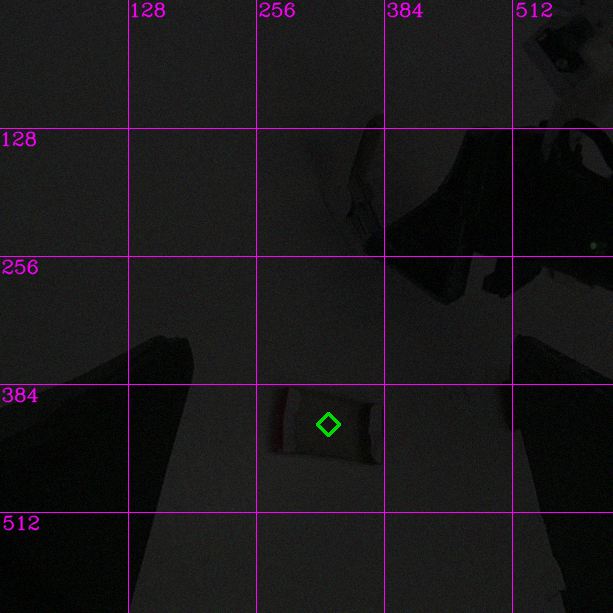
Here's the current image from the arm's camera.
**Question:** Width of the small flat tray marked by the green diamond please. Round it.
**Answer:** The small flat tray marked by the green diamond: about 4 cm.

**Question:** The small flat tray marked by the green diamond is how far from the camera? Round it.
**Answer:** 35 cm, roughly.

